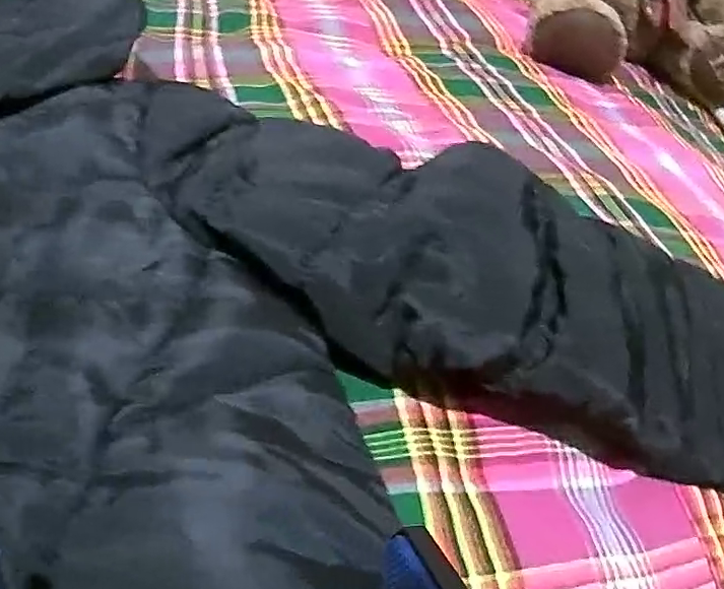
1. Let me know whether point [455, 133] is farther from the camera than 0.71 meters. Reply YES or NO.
NO
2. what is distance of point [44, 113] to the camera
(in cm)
It's about 30.3 centimeters away.
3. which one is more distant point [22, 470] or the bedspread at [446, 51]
I think the bedspread at [446, 51].
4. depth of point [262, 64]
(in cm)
Looks like 49.2 centimeters.
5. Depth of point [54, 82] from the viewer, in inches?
Depth: 12.5 inches.
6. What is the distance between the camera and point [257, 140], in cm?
Estimated at 31.0 centimeters.
